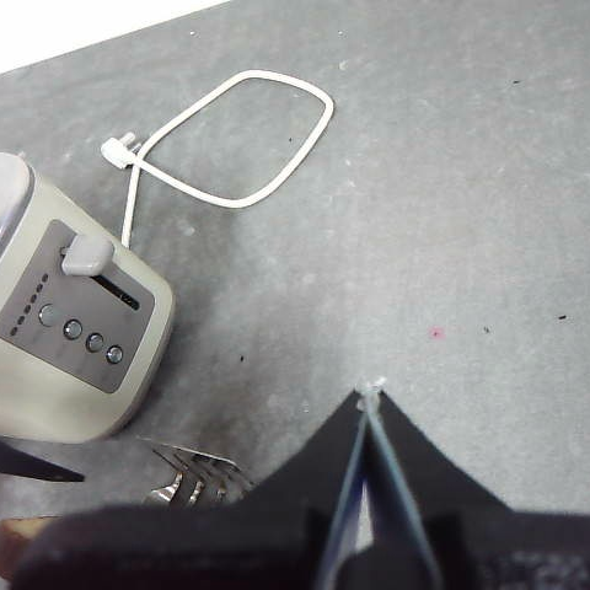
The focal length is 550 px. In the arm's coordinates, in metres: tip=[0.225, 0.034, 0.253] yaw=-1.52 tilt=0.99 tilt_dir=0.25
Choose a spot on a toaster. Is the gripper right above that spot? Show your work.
Toaster: pixel (60, 333)
Going straight down, the gripper lands at: (492, 557)
Offset right in the picture ≈ -0.246 m
Offset up in the picture ≈ 0.123 m
Picture right, in the arm's axes = (cos(yaw), sin(yaw)) = (cos(-1.52), sin(-1.52)) = (0.051, -0.999)
Picture up, in the arm's axes = (-sin(yaw), cos(yaw)) = (0.999, 0.051)
Move = offset right × picture right + offset up × picture up = -0.246 × (0.051, -0.999) + 0.123 × (0.999, 0.051) = (0.110, 0.252) m
Goal = tip + move = (0.225, 0.034) + (0.110, 0.252) = (0.335, 0.286) m
Length of the move = √(0.110² + 0.252²) = 0.275 m
Lined up (within 0.02 m)? 0.275 ≥ 0.02, so no
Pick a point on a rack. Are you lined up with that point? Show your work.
Rack: pixel (197, 472)
Going straight down, the gripper lands at: (492, 557)
Offset right in the picture ≈ -0.204 m
Offset up in the picture ≈ 0.062 m
Picture right, in the arm's axes = (cos(yaw), sin(yaw)) = (cos(-1.52), sin(-1.52)) = (0.051, -0.999)
Picture up, in the arm's axes = (-sin(yaw), cos(yaw)) = (0.999, 0.051)
Move = offset right × picture right + offset up × picture up = -0.204 × (0.051, -0.999) + 0.062 × (0.999, 0.051) = (0.052, 0.207) m
Goal = tip + move = (0.225, 0.034) + (0.052, 0.207) = (0.277, 0.241) m
Length of the move = √(0.052² + 0.207²) = 0.213 m
Lined up (within 0.02 m)? 0.213 ≥ 0.02, so no
